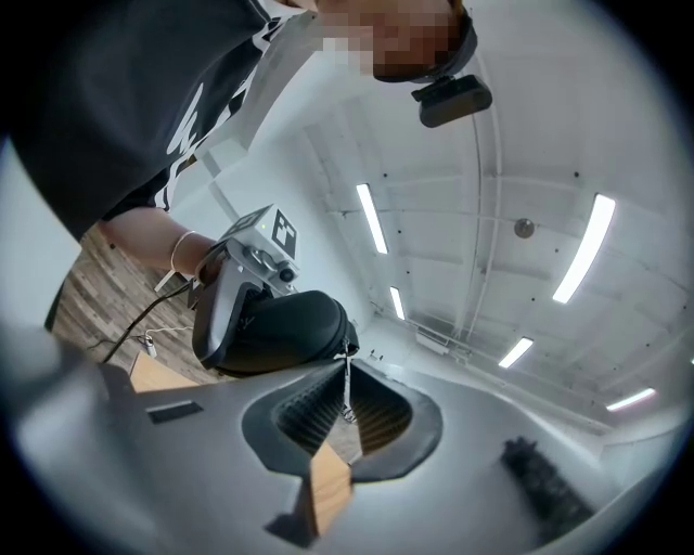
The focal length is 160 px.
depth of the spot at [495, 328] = 287.2 cm
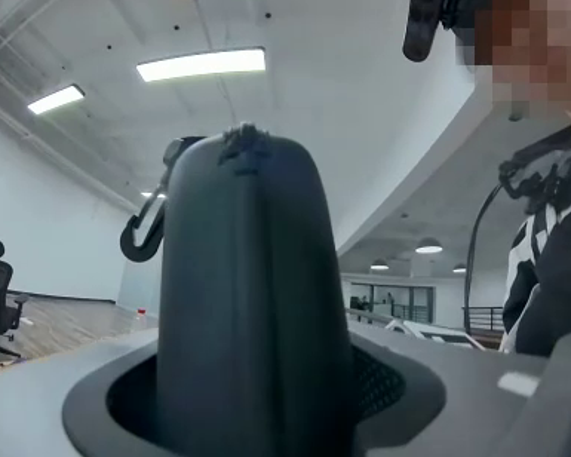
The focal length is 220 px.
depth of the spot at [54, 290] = 316.5 cm
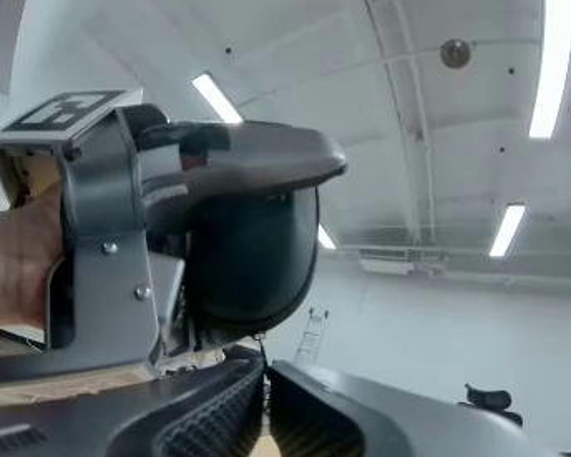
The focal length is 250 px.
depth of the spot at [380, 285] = 472.9 cm
